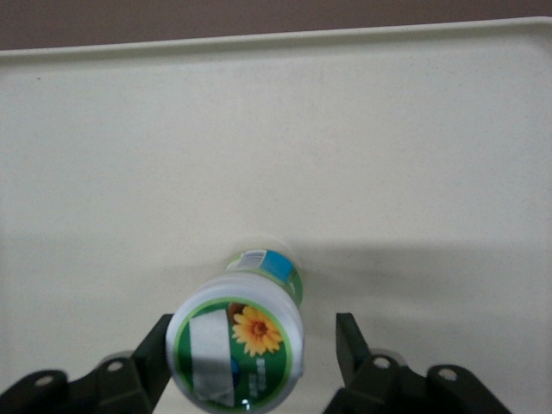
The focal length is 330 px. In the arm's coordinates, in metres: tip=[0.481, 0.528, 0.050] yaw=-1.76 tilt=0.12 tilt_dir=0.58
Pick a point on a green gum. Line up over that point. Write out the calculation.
Green gum: at (241, 345)
Where the gripper would land: (259, 321)
Error right in the image: about -0.001 m
Error up in the image: about 0.005 m, after correcting for the viewing angle (in raw pixels, the point is below the landing spot)
Image right, in the arm's axes = (cos(yaw), sin(yaw)) = (cos(-1.76), sin(-1.76)) = (-0.188, -0.982)
Image up, in the arm's axes = (-sin(yaw), cos(yaw)) = (0.982, -0.188)
Move = error right * image right + error up * image up = -0.001 * (-0.188, -0.982) + 0.005 * (0.982, -0.188) = (0.005, 0.000) m
Target = tip + move = (0.481, 0.528) + (0.005, 0.000) = (0.486, 0.528) m
Distance to move = sqrt(0.005^2 + 0.000^2) = 0.005 m
Lined up before moving (within 0.02 m)? 0.005 < 0.02, so yes
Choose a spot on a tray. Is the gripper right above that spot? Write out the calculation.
Tray: at (130, 172)
Where the gripper would land: (259, 321)
Error right in the image: about -0.091 m
Error up in the image: about 0.075 m
Image right, in the arm's axes = (cos(yaw), sin(yaw)) = (cos(-1.76), sin(-1.76)) = (-0.188, -0.982)
Image up, in the arm's axes = (-sin(yaw), cos(yaw)) = (0.982, -0.188)
Move = error right * image right + error up * image up = -0.091 * (-0.188, -0.982) + 0.075 * (0.982, -0.188) = (0.091, 0.075) m
Target = tip + move = (0.481, 0.528) + (0.091, 0.075) = (0.572, 0.603) m
Distance to move = sqrt(0.091^2 + 0.075^2) = 0.118 m
Lined up (within 0.02 m)? 0.118 >= 0.02, so no
